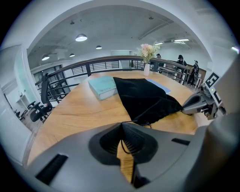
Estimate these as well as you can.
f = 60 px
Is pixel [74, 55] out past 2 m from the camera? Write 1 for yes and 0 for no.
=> 1
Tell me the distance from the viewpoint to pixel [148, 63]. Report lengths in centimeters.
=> 48.5 cm from the camera.
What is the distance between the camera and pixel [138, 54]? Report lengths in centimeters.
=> 44.1 cm.
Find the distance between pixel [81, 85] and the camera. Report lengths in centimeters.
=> 39.8 cm.
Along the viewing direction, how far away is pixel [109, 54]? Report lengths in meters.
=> Its depth is about 4.701 m.
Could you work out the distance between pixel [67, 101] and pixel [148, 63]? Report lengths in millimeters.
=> The distance is about 706 mm.
